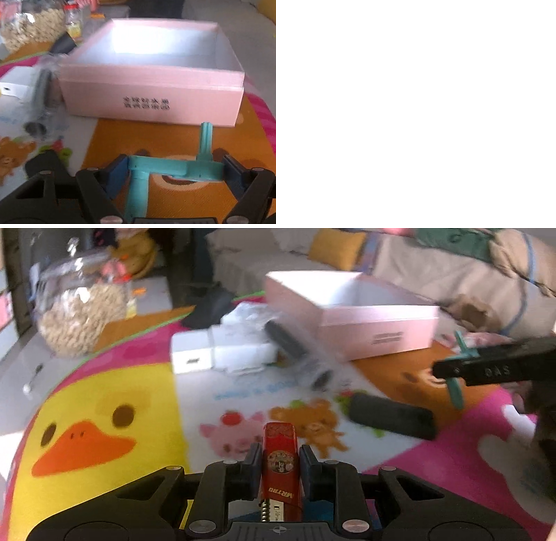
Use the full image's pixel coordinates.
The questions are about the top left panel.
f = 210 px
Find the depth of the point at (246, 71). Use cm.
51.1cm.
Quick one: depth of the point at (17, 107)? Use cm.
28.0cm.
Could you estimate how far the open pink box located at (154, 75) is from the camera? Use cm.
20.6cm.
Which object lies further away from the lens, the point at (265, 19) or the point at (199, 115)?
The point at (265, 19).
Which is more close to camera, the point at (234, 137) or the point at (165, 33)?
The point at (234, 137).
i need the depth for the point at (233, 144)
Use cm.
20.6cm.
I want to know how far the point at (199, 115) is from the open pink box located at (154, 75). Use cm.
6.7cm.
